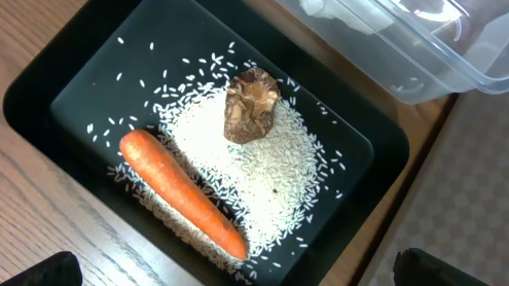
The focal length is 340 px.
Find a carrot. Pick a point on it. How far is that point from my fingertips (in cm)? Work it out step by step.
Where the fingertips would meet: at (235, 268), depth ~ 9.5 cm
Carrot: at (148, 157), depth ~ 25.3 cm
Ahead = object depth - fingertip depth = 25.3 - 9.5 = 15.8 cm
Right of the fingertips ~ -6.7 cm
Down from the fingertips ~ -2.8 cm
Distance = sqrt(ahead**2 + right**2 + down**2) = sqrt(15.8**2 + (-6.7)**2 + (-2.8)**2) = 17.4 cm
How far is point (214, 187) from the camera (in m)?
0.28
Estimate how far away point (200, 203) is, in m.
0.26
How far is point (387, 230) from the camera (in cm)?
28.9
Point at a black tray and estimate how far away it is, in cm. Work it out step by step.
Pixel: (66, 94)
Edges: (71, 20), (348, 242)
Apparent span = sqrt((348 - 71)**2 + (242 - 20)**2) = 355 px
Physical span ~ 27.2 cm
Depth = focal length * physical span / apparent span = 340 * 27.2 / 355 = 26.1 cm
